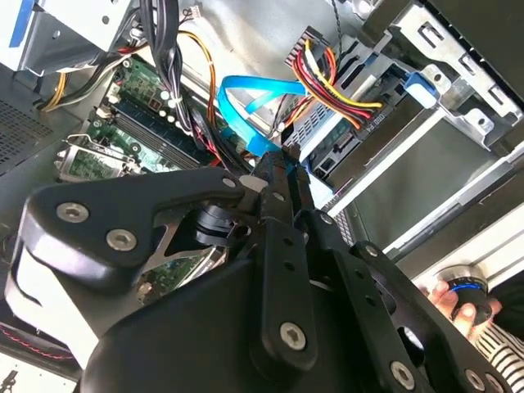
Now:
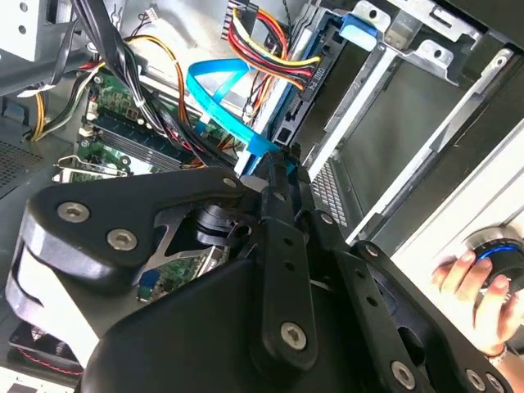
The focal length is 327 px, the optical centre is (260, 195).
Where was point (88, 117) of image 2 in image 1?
[111, 100]
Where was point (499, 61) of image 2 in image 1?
out of view
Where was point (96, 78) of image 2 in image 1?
[125, 62]
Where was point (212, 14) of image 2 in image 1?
[254, 24]
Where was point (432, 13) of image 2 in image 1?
[490, 90]
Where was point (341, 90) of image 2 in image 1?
[389, 135]
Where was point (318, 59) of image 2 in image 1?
[380, 105]
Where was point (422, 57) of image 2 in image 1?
[465, 121]
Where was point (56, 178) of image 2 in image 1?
[62, 154]
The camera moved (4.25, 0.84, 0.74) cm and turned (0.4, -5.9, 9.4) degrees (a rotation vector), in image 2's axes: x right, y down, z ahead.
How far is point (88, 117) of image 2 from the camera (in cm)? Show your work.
Match in image 1: (111, 100)
Lens distortion: small
Without the rotation = (111, 100) rotated by (-0.4, 5.9, -9.4) degrees = (138, 128)
Parallax in x = 138 − 88 = 50 px
Pixels from centre = 138 − 260 = -122 px
Depth = (focal length × move right − pixels from centre × move ahead) / parallax = (327 × 4.25 − (-122) × 0.74) / 50 = (1389.75 − (-90.28)) / 50 = 1480.03 / 50 = 29.6 cm
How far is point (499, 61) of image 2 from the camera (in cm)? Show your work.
Match in image 1: out of view, so can't triangulate
Depth ≈ 14.0 cm
